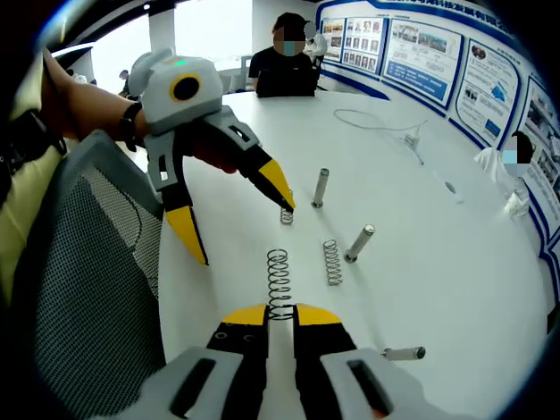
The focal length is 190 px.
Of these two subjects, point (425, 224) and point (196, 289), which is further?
point (425, 224)

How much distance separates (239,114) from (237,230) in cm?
39.8

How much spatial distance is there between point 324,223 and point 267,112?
1.348 ft

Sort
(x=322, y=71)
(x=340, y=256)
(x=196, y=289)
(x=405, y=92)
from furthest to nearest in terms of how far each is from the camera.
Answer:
(x=322, y=71), (x=405, y=92), (x=340, y=256), (x=196, y=289)

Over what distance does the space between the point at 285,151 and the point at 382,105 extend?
731 mm

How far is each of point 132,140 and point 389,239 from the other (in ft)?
1.20

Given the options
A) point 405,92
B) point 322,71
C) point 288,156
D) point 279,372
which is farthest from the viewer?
point 322,71

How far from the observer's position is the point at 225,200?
0.26m

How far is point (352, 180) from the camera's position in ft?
0.99

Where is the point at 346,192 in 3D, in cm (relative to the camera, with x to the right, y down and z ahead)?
(10.2, -2.7, 27.9)

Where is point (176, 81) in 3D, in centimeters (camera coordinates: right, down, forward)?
(-8.0, -10.0, 10.4)

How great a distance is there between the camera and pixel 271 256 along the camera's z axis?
0.21 m

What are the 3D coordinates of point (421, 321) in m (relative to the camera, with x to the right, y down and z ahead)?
(0.167, 0.130, 0.146)

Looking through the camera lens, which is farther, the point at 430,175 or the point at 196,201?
the point at 430,175

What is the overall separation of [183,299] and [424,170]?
0.53 meters

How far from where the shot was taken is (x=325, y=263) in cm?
20.2

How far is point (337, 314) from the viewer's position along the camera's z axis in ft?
0.54

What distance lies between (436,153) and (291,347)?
26.00 inches

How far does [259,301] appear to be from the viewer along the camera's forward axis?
17.2cm

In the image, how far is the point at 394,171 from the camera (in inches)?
13.05

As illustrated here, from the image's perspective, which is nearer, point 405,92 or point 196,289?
point 196,289

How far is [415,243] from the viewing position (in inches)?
8.60

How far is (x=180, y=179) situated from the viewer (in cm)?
14.3
